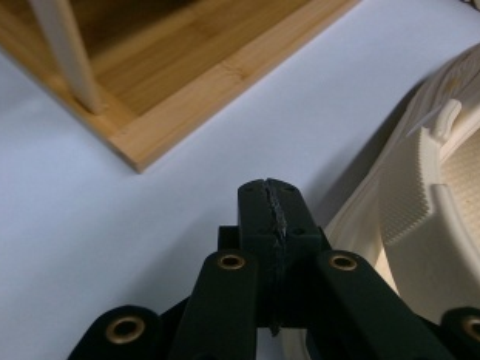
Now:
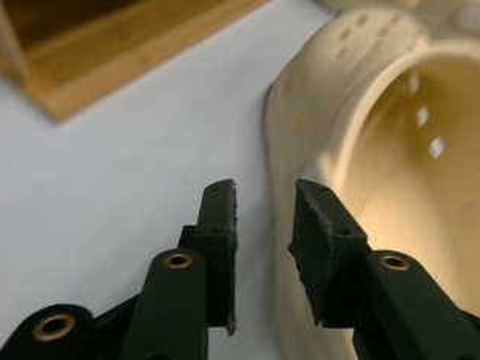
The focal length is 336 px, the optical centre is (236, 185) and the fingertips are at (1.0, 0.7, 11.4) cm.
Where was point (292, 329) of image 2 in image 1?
out of view
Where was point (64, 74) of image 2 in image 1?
[142, 96]
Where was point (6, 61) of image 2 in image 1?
[71, 85]
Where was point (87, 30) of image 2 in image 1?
[163, 27]
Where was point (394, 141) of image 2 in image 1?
out of view
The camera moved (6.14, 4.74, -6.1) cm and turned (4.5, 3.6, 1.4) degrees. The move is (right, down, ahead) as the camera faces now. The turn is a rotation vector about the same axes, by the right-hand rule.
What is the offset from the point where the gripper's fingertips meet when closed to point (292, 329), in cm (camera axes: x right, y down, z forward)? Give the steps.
Same point in image 1: out of view, so can't triangulate
Estimated depth ~ 14.9 cm
Right of the camera = (x - centre x) * depth / focal length = (292 - 236) * 14.9 / 336 = 2.5 cm
Down from the camera = (y - centre y) * depth / focal length = (329 - 185) * 14.9 / 336 = 6.4 cm
From the fingertips = (right, down, depth) - fingertips = (2.5, 6.4, 14.9) - (1.0, 0.7, 11.4) = (1.5, 5.7, 3.5) cm
Would closing now pinch that exact spot? no
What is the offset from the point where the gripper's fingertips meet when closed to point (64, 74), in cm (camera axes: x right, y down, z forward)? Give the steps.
Same point in image 1: (142, 96)
Lens distortion: small
Corrected for the turn = (142, 96) rotated by (-4.5, -3.6, -1.4) degrees = (119, 125)
Parallax in x = 119 - 64 = 55 px
Pixels from centre = 119 - 236 = -117 px
Depth = (focal length * move right - pixels from centre * move ahead) / parallax = (336 * 6.14 - (-117) * (-6.1)) / 55 = (2063.04 - 713.7) / 55 = 1349.34 / 55 = 24.5 cm
Right of the camera ~ -12.7 cm
Down from the camera ~ -8.1 cm
From the fingertips = (right, down, depth) - fingertips = (-12.7, -8.1, 24.5) - (1.0, 0.7, 11.4) = (-13.7, -8.8, 13.1) cm
Would closing now pinch that exact spot? no
